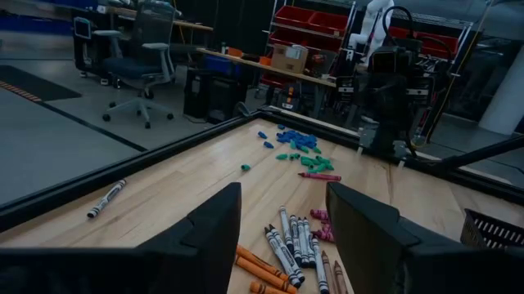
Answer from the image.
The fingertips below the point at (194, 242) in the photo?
no
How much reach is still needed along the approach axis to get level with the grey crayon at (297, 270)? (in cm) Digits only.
13.3
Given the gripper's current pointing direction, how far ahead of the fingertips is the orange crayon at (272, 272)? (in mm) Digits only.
127
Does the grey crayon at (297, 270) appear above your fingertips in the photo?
no
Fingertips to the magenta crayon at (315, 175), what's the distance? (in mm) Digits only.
426
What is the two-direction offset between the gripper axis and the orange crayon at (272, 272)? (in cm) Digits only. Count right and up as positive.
[-0.2, -16.8]
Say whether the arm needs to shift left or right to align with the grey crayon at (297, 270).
right
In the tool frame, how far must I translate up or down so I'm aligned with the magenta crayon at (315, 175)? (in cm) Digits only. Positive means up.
-17.3
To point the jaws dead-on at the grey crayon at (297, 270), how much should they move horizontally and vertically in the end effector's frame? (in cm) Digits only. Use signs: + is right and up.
[2.7, -17.2]
